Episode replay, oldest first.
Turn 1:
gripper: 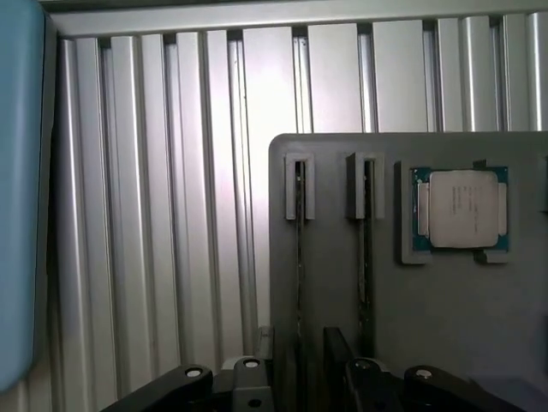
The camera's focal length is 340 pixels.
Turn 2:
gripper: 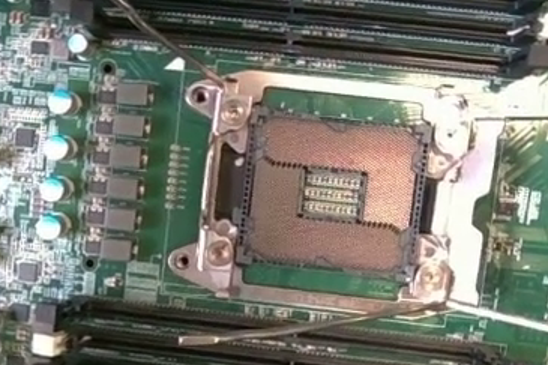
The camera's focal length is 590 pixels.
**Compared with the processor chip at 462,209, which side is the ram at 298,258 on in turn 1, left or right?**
left

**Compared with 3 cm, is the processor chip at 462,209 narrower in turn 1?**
no

